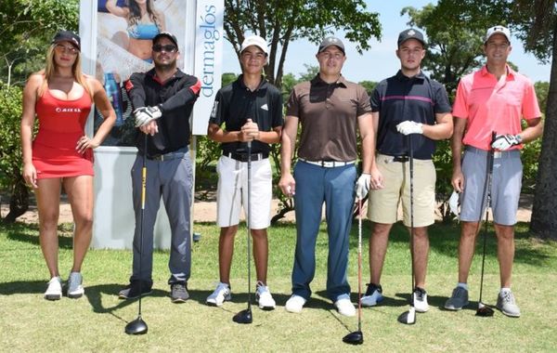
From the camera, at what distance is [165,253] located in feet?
26.0

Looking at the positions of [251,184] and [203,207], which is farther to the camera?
[203,207]

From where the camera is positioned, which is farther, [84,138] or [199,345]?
[84,138]

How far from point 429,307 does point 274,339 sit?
1635 millimetres

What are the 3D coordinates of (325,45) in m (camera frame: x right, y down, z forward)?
(0.39, -1.09, 5.07)

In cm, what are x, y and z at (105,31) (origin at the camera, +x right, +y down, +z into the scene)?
(-220, -184, 777)

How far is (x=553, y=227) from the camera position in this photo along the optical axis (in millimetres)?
9586

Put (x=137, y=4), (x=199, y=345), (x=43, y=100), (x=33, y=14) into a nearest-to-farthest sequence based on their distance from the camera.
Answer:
(x=199, y=345), (x=43, y=100), (x=137, y=4), (x=33, y=14)

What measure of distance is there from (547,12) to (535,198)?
295cm

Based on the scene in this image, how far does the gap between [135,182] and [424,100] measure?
257 centimetres

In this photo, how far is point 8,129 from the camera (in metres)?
8.86

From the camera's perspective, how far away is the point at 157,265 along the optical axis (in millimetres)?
7102

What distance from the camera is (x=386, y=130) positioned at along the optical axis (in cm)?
531

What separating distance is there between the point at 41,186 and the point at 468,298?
3.95 m

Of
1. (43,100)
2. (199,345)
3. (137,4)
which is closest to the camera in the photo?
(199,345)

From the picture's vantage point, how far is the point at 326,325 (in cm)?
478

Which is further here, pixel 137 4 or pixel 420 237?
pixel 137 4

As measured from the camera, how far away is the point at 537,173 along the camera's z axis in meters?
9.91

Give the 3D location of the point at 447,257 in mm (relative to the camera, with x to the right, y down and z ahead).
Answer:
(2213, 1061, 7996)

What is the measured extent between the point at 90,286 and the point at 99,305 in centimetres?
70

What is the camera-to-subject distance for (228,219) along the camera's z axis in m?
5.23

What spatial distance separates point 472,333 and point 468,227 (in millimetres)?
1056

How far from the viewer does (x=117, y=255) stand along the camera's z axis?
7.53 m
